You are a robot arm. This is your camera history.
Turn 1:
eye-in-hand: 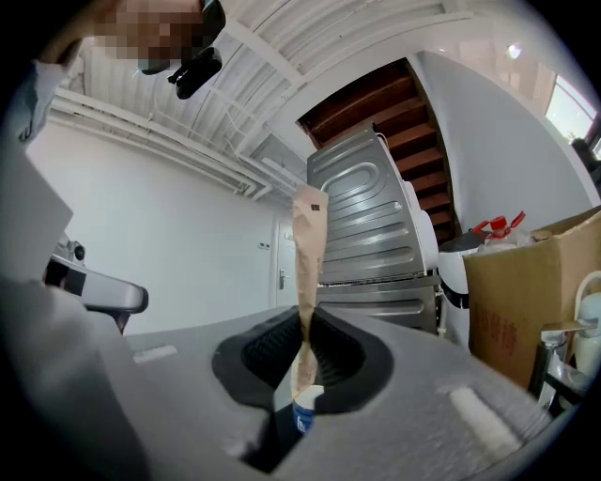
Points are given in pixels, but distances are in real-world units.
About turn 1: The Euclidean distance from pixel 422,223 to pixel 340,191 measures 391 millimeters.
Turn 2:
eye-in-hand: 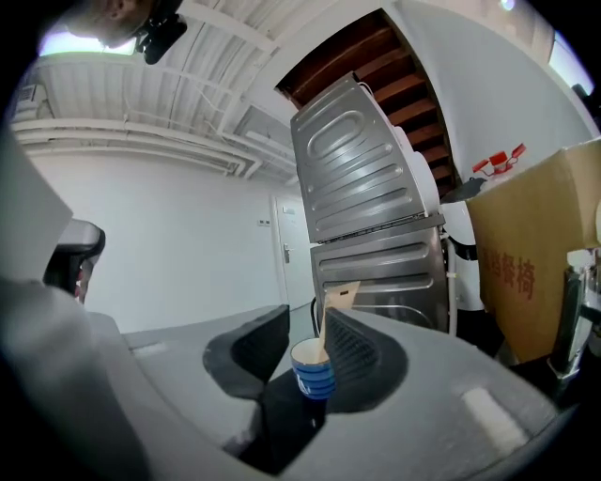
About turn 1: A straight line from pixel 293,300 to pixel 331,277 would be 2076 millimeters long.
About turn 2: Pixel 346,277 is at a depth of 525 millimeters.
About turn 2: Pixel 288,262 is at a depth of 2393 millimeters.
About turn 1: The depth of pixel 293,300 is 2403 millimeters.
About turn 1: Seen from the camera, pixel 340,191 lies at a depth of 674 millimeters.
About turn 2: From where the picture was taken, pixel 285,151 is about 1825 millimeters away.
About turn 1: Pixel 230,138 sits 1507 millimeters from the camera.
